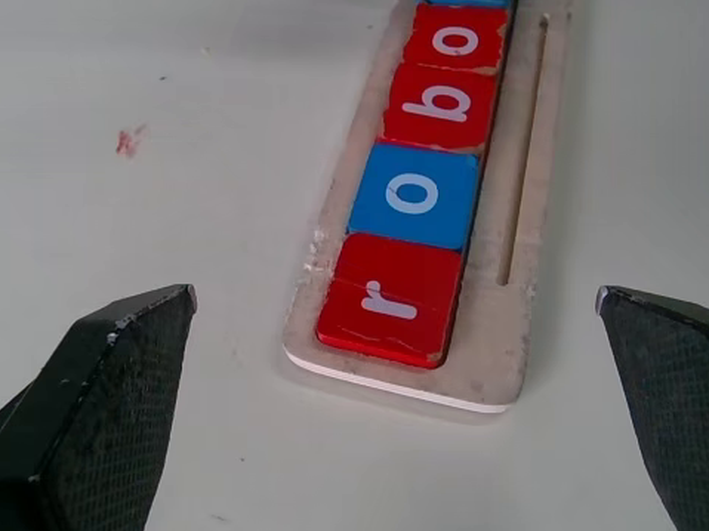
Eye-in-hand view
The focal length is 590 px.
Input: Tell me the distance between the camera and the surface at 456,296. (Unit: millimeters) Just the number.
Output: 146
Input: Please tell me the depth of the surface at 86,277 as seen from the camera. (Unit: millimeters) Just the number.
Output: 156
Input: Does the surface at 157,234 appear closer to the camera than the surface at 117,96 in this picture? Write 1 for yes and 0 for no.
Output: 1
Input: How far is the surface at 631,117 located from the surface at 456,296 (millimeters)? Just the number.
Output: 83
